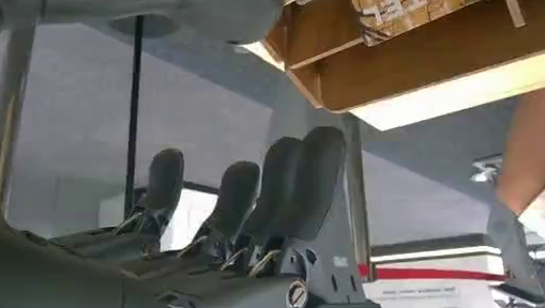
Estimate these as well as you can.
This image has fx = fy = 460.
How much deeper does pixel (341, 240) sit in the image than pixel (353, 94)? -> 114 cm.
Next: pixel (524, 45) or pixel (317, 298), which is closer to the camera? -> Pixel (524, 45).
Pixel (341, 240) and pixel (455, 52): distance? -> 121 cm.
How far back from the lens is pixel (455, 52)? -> 20 cm.
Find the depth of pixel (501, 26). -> 19 cm.
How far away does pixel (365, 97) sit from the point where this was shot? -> 22 cm.
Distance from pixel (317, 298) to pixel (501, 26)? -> 106 cm.
